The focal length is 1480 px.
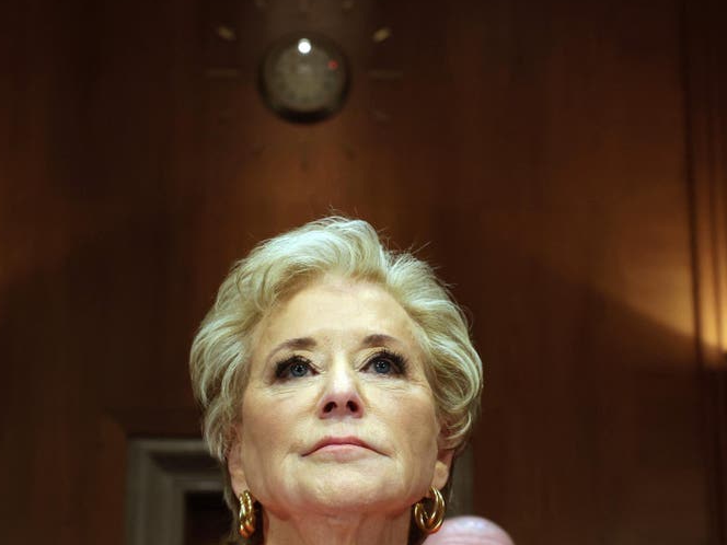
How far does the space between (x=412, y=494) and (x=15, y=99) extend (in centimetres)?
512

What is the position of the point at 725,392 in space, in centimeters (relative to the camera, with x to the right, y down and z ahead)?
(162, 54, 663)

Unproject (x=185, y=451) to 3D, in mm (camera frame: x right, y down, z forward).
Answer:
(-777, 782, 6460)

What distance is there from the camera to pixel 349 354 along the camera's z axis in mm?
2195

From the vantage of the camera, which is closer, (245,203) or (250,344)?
(250,344)

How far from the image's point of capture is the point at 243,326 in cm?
234

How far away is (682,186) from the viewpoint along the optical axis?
6911mm

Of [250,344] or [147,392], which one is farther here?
[147,392]

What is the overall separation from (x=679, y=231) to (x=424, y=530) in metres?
4.76

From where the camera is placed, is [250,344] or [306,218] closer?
[250,344]

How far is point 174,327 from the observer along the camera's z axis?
6651mm

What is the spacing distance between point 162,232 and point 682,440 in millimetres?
2529

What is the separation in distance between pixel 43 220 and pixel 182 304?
74cm

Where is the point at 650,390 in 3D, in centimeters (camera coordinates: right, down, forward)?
(130, 53, 667)

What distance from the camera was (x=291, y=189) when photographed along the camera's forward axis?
22.6ft

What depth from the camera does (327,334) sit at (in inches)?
87.0

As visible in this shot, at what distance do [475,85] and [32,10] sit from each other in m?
2.09

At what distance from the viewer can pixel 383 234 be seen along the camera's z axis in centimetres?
660

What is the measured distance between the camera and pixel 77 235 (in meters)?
6.71

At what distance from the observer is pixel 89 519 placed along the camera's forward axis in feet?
21.0

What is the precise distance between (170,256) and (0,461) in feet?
3.86
